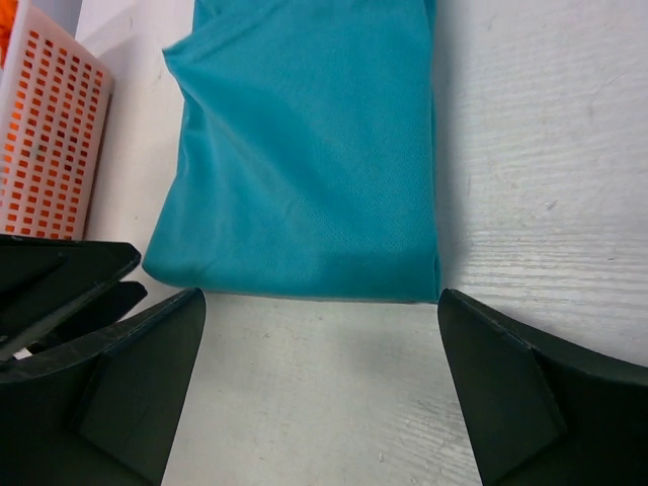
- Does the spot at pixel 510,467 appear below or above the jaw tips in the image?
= below
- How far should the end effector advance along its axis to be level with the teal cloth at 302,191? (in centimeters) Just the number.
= 7.0
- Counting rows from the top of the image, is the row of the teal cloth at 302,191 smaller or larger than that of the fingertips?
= smaller
